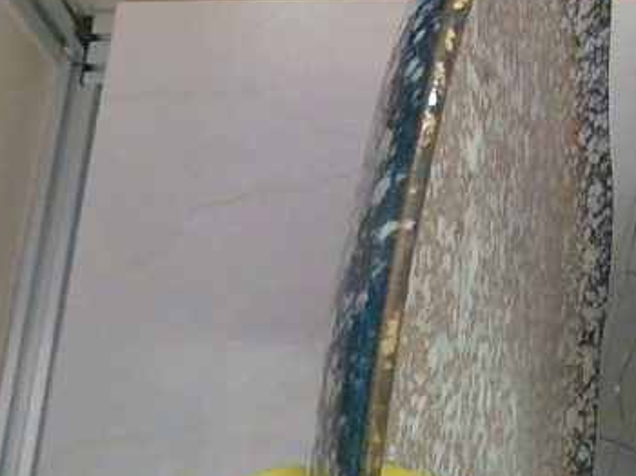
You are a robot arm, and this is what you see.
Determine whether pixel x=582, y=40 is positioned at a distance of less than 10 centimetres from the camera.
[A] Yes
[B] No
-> B
